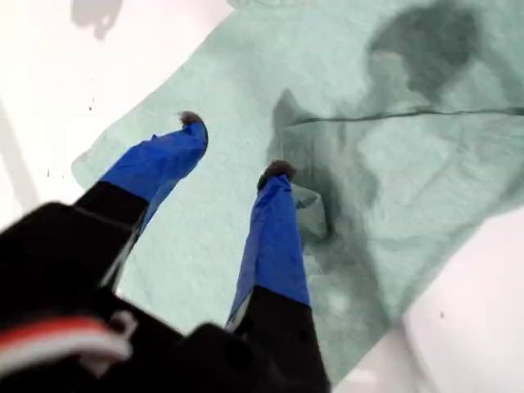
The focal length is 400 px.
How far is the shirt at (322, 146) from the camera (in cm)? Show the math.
Real size ≈ 21.9 cm
Edges: (211, 31), (439, 268)
Size in pixels = √((439 − 211)² + (268 − 31)²) = 329 px
Distance = focal length × real size / size in pixels = 400 × 21.9 / 329 = 26.6 cm
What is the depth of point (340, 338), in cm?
28.0
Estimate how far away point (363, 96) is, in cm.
24.6
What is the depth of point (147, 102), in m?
0.32
